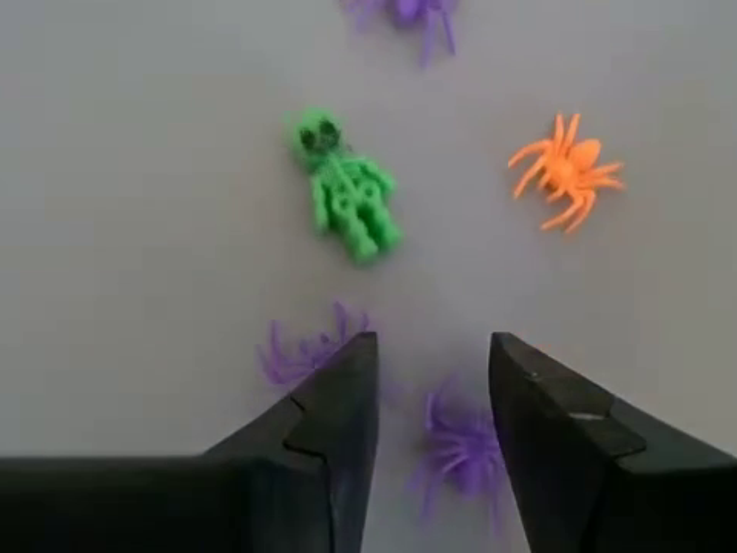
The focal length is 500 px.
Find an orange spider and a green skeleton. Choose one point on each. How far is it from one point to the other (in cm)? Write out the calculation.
Orange spider: pixel (575, 178), depth ≈ 13.4 cm
Green skeleton: pixel (352, 185), depth ≈ 12.0 cm
Offset across the image ≈ 5.9 cm
Depth offset = 13.4 - 12.0 = 1.4 cm
Straight-line distance = sqrt(offset across the image^2 + depth offset^2) = sqrt(5.9^2 + 1.4^2) = 6.1 cm
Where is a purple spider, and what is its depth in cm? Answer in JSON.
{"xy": [287, 369], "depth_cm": 11.4}
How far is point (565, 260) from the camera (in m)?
0.130
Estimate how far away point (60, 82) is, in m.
0.117
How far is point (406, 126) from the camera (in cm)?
13.0
